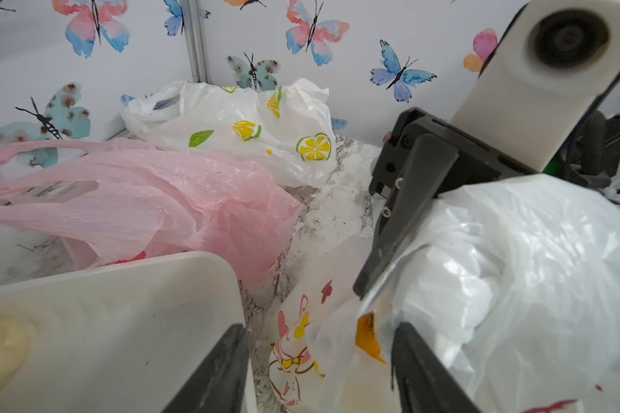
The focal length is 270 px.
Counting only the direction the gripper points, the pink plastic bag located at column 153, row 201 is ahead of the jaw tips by 17.7 centimeters.
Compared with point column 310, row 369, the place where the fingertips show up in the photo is higher.
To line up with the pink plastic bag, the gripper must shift left.
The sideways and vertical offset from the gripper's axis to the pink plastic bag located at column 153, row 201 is 16.8 centimeters left and 5.6 centimeters down.
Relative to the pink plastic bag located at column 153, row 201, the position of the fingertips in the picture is lower.
